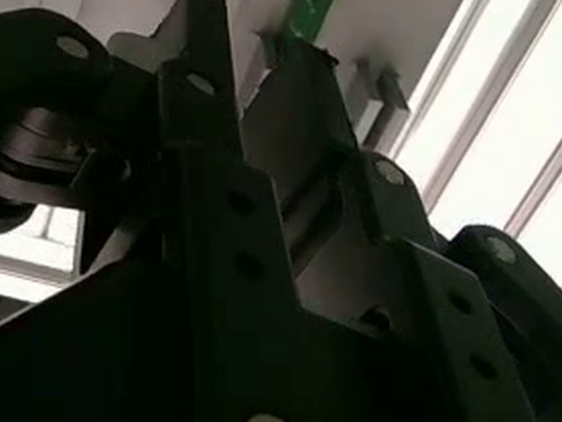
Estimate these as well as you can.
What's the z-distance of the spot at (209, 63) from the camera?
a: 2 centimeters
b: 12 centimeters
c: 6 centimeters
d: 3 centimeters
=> b
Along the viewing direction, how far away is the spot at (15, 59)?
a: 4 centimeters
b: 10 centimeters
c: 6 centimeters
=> b
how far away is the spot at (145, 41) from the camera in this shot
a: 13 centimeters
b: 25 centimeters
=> a
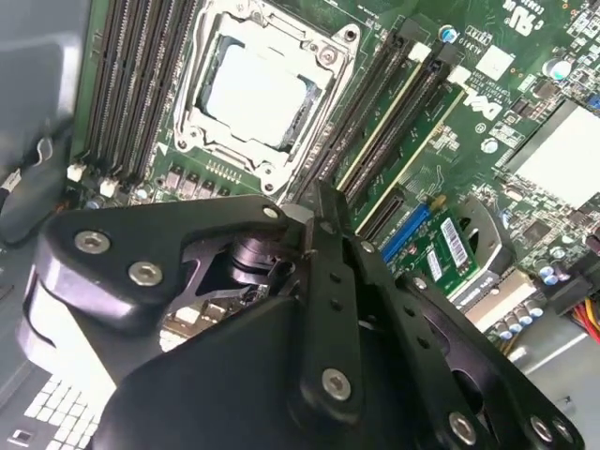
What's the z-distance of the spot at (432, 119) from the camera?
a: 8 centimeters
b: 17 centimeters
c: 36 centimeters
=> b
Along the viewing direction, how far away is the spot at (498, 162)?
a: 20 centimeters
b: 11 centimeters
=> a
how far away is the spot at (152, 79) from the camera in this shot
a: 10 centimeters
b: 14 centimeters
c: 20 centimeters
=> c
